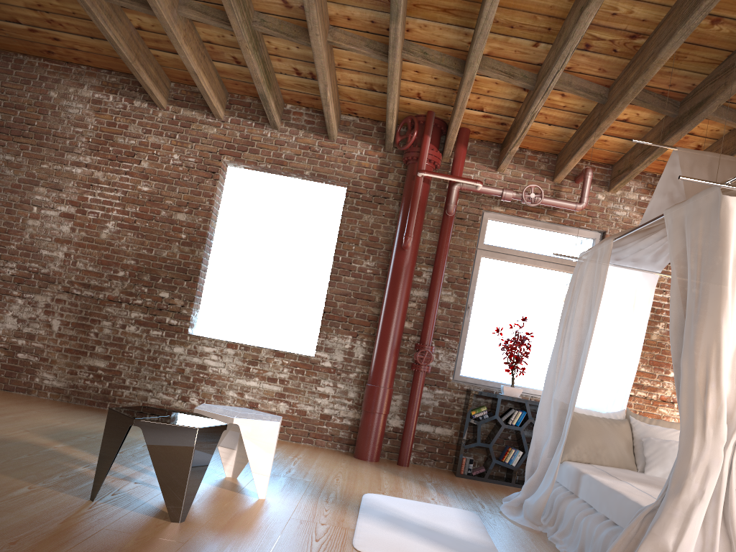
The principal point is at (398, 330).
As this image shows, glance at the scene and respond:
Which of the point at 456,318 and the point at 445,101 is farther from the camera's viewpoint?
the point at 456,318

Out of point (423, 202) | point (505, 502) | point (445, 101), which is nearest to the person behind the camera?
point (505, 502)

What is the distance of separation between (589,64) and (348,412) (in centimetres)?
378

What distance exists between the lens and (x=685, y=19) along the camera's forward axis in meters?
3.74

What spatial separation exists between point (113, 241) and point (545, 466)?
471 centimetres

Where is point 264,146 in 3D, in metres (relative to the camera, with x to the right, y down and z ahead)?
(-1.39, -1.88, 6.47)

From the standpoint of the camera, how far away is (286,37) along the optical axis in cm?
499

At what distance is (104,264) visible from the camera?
251 inches

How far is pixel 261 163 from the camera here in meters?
6.46

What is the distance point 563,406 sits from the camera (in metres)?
4.79

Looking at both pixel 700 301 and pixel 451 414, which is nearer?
pixel 700 301

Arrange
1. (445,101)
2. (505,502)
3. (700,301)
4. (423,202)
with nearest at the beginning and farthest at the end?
(700,301) < (505,502) < (445,101) < (423,202)

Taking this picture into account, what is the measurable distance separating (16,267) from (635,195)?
6313 mm

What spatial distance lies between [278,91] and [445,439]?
12.5 feet

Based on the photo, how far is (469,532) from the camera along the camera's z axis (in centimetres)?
403

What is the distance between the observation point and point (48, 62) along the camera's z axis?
645 centimetres

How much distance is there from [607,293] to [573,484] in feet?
5.46

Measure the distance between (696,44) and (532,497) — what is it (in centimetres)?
335

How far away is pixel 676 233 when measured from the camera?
3426 millimetres

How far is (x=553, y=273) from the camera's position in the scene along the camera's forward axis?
259 inches

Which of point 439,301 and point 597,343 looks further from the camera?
point 439,301

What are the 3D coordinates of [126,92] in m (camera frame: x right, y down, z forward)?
(-2.79, -2.43, 6.45)

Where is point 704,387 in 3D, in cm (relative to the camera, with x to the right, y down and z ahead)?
(143, 27, 297)
